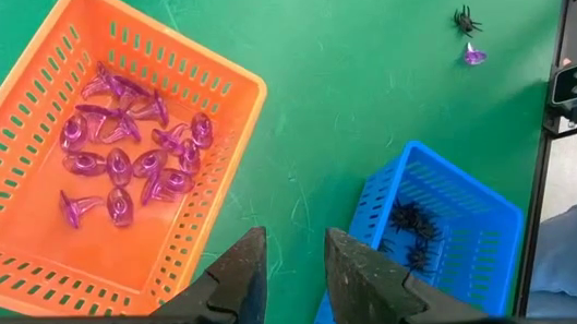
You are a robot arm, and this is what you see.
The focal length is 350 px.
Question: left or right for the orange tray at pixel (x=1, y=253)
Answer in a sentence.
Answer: In this image, the orange tray at pixel (x=1, y=253) sits on the gripper's left.

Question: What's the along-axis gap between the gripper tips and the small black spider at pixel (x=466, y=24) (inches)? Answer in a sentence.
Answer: To be level with the small black spider at pixel (x=466, y=24), the gripper must still advance 11.2 inches.

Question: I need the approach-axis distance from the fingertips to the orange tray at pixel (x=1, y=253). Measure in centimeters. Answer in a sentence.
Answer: Looking down the gripper's axis, the fingertips are behind the orange tray at pixel (x=1, y=253) by 6.7 centimeters.

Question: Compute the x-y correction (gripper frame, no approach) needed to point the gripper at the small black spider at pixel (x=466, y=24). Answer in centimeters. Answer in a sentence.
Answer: Aligning the claw with the small black spider at pixel (x=466, y=24) in the gripper's frame takes 18.9 centimeters right and 8.3 centimeters up.

